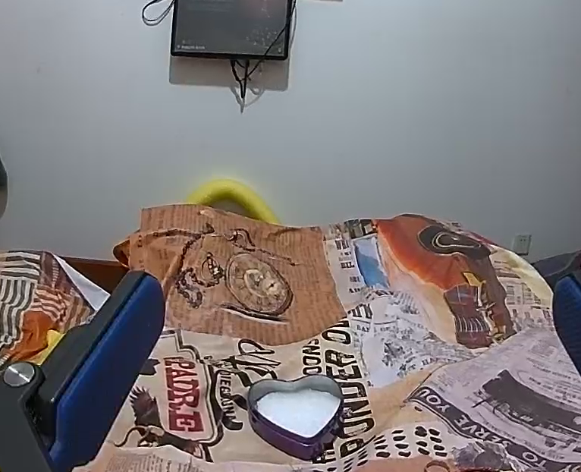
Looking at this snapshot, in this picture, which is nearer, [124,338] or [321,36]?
[124,338]

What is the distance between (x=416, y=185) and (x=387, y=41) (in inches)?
21.51

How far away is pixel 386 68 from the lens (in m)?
1.53

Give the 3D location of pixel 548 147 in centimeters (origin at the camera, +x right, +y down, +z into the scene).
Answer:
(106.0, -33.5, 168.4)

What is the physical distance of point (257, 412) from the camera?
1.504 ft

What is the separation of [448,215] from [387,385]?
135.0cm

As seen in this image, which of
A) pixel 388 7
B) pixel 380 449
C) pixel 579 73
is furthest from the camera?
pixel 579 73

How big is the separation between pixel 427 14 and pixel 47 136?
1.47m

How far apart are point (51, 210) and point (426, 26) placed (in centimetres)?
157.0

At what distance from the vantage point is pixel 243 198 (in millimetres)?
1632

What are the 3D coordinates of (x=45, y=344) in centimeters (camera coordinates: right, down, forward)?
(-51.7, 24.7, 87.0)

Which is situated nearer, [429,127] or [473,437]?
[473,437]

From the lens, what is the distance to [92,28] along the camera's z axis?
4.658 feet

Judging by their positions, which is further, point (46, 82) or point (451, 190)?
point (451, 190)

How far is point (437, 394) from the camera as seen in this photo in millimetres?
458

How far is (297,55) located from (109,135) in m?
0.73

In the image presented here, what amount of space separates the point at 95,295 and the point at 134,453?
71.2cm

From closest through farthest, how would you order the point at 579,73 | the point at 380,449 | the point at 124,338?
1. the point at 124,338
2. the point at 380,449
3. the point at 579,73

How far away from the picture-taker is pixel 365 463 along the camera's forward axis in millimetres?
375

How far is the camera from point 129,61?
1.47m

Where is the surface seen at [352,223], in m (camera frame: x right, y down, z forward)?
(0.146, -0.029, 1.104)

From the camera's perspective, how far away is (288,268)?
2.999ft

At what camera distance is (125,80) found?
1495mm
